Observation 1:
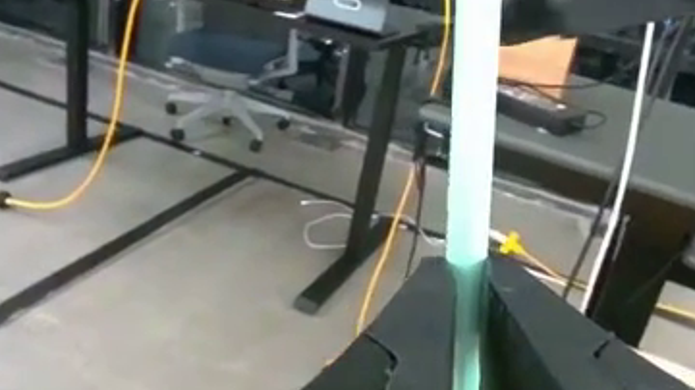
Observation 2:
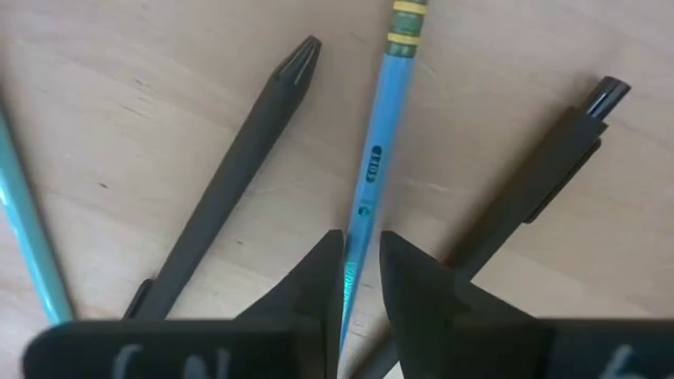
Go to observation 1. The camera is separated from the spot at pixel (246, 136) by 325 centimetres.
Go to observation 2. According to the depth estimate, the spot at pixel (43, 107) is 10 centimetres from the camera.
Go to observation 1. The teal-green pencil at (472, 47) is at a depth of 10 centimetres.
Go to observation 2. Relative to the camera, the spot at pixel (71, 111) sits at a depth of 10 centimetres.
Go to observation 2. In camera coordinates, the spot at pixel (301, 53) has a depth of 9 centimetres.
